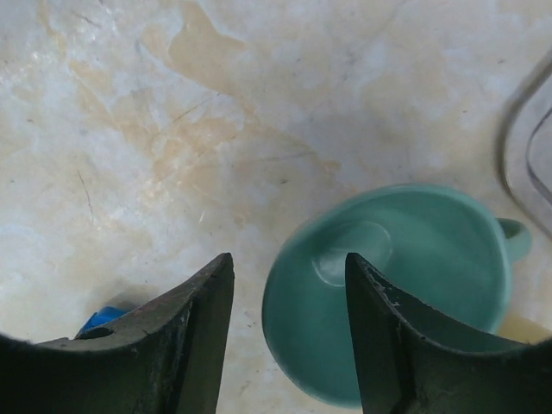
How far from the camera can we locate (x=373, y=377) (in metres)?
0.093

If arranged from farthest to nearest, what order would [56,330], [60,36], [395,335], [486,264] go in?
[56,330]
[60,36]
[486,264]
[395,335]

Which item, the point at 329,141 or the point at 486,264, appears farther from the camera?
the point at 329,141

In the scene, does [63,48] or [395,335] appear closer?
[395,335]

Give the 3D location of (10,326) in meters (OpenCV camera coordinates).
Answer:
(-0.128, 0.058, 0.187)

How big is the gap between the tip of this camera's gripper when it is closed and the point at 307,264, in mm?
35

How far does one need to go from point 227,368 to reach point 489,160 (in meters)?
0.177

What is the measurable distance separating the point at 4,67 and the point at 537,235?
0.901ft

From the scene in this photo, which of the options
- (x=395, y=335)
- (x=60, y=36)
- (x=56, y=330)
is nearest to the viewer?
(x=395, y=335)

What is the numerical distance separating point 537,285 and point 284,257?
17.1cm

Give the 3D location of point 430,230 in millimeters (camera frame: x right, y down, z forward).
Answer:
(67, 10, 157)

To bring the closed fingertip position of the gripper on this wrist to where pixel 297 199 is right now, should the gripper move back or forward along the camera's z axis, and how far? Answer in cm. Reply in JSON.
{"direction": "forward", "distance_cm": 3.6}

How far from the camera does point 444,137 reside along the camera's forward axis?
7.24 inches

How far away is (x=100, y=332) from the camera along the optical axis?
7.7 cm

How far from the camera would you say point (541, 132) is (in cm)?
18.5

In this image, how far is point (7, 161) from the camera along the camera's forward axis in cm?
17.3

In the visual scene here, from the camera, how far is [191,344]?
0.087 m

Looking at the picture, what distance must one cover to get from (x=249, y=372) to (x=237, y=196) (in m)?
0.096

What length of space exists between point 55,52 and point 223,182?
9.0 cm

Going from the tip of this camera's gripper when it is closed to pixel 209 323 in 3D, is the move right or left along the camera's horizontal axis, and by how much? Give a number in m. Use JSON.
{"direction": "left", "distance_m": 0.024}

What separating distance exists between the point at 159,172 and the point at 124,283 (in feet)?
0.190

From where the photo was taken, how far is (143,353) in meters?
0.060

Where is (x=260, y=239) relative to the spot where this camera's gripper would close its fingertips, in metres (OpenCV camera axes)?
(-0.013, -0.005, 0.039)

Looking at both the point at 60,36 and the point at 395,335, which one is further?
the point at 60,36

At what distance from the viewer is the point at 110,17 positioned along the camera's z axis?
164 mm

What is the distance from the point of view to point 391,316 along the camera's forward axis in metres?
0.085

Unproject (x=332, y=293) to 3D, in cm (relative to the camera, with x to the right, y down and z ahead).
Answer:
(2.9, 4.4, 18.6)
